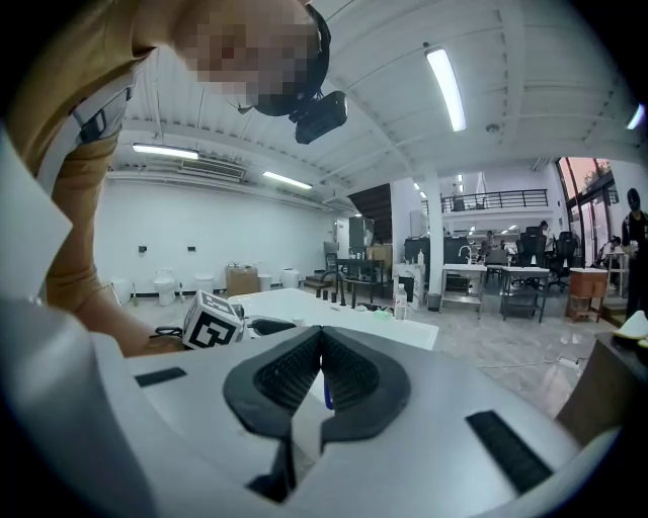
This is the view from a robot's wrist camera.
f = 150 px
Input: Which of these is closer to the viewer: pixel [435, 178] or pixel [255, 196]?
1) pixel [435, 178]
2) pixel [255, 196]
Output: 1
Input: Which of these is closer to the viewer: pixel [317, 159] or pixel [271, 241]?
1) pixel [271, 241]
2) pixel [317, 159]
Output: 2
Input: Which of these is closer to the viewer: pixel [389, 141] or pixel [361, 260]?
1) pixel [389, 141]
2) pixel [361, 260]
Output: 1
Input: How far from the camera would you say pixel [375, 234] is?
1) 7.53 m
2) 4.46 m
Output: 2
